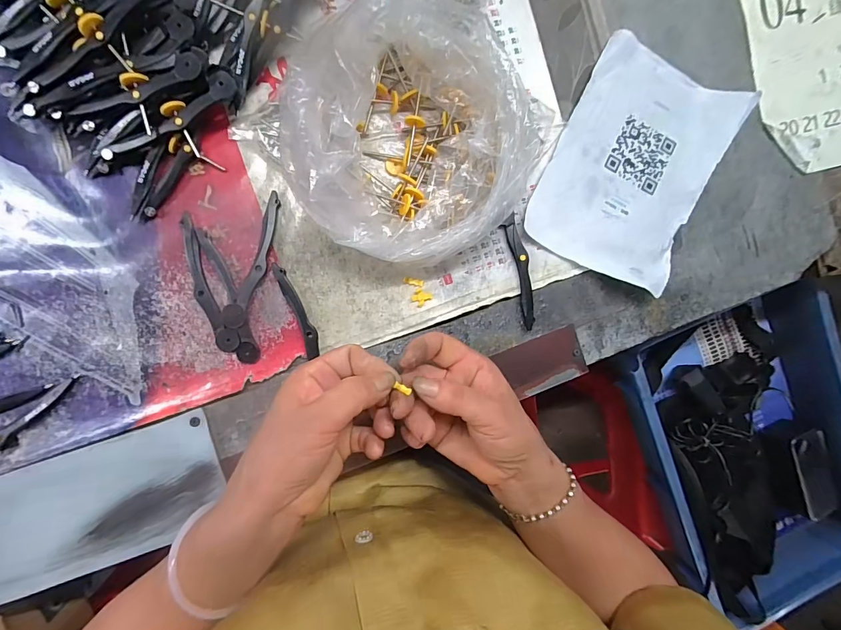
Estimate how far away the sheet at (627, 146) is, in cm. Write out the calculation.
Endpoints: (681, 72), (585, 268)
True span ≈ 20.2 cm
Span in pixels = sqrt((681 - 585)^2 + (268 - 72)^2) = 218 px
Focal length ≈ 390 px
Depth = focal length * true span / span in pixels = 390 * 20.2 / 218 = 36.1 cm
